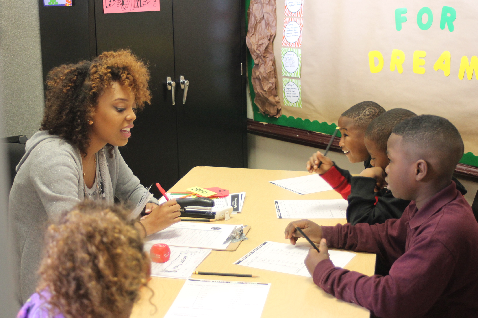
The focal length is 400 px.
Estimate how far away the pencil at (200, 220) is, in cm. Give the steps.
Edges: (180, 219), (215, 220)
True span across the line of sight ≈ 12.3 cm
Span in the image = √((215 − 180)² + (220 − 219)²) = 35 px
Depth = focal length × true span / span in the image = 400 × 12.3 / 35 = 140.6 cm
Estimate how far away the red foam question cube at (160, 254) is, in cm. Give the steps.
Edges: (149, 253), (170, 253)
True span across the line of sight ≈ 5.8 cm
Span in the image = 170 − 149 = 21 px
Depth = focal length × true span / span in the image = 400 × 5.8 / 21 = 110.5 cm
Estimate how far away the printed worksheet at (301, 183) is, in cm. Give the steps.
Edges: (268, 181), (332, 188)
True span across the line of sight ≈ 29.5 cm
Span in the image = √((332 − 268)² + (188 − 181)²) = 64 px
Depth = focal length × true span / span in the image = 400 × 29.5 / 64 = 184.4 cm
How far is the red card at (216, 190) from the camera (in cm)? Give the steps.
Edges: (206, 196), (228, 195)
True span across the line of sight ≈ 9.3 cm
Span in the image = √((228 − 206)² + (196 − 195)²) = 22 px
Depth = focal length × true span / span in the image = 400 × 9.3 / 22 = 169.1 cm
